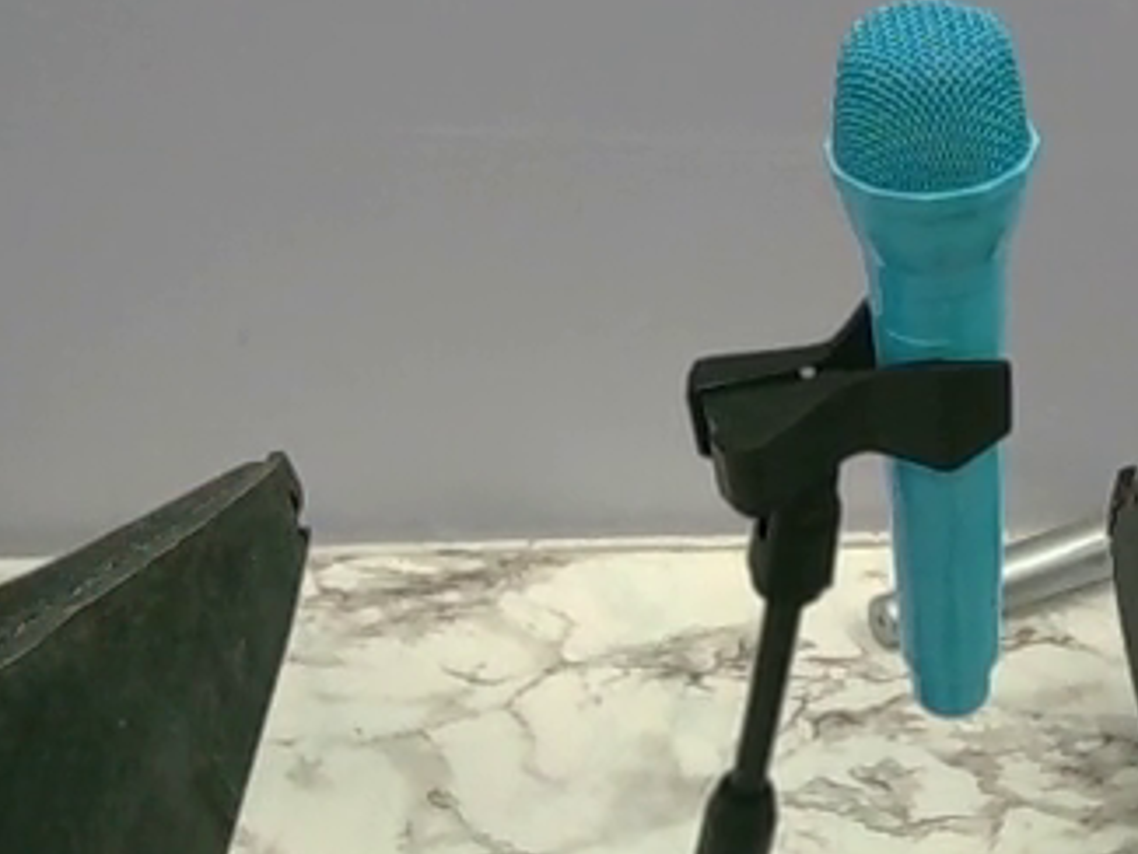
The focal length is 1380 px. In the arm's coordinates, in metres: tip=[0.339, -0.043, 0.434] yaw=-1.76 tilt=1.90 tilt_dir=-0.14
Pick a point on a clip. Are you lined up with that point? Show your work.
Clip: at (842, 418)
Spot straight below the gripper: below the picture
Gap right in the picture ≈ 0.042 m
Gap up in the picture ≈ 0.172 m
Picture right, in the arm's axes = (cos(yaw), sin(yaw)) = (cos(-1.76), sin(-1.76)) = (-0.188, -0.982)
Picture up, in the arm's axes = (-sin(yaw), cos(yaw)) = (0.982, -0.188)
Move = gap right × picture right + gap up × picture up = 0.042 × (-0.188, -0.982) + 0.172 × (0.982, -0.188) = (0.161, -0.074) m
Goal = tip + move = (0.339, -0.043) + (0.161, -0.074) = (0.500, -0.117) m
Length of the move = √(0.161² + (-0.074)²) = 0.177 m
Lined up (within 0.02 m)? 0.177 ≥ 0.02, so no
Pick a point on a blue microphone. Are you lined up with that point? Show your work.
Blue microphone: at (933, 351)
Spot straight below the gripper: below the picture
Gap right in the picture ≈ 0.062 m
Gap up in the picture ≈ 0.177 m
Picture right, in the arm's axes = (cos(yaw), sin(yaw)) = (cos(-1.76), sin(-1.76)) = (-0.188, -0.982)
Picture up, in the arm's axes = (-sin(yaw), cos(yaw)) = (0.982, -0.188)
Move = gap right × picture right + gap up × picture up = 0.062 × (-0.188, -0.982) + 0.177 × (0.982, -0.188) = (0.162, -0.094) m
Goal = tip + move = (0.339, -0.043) + (0.162, -0.094) = (0.501, -0.137) m
Length of the move = √(0.162² + (-0.094)²) = 0.187 m
Lined up (within 0.02 m)? 0.187 ≥ 0.02, so no
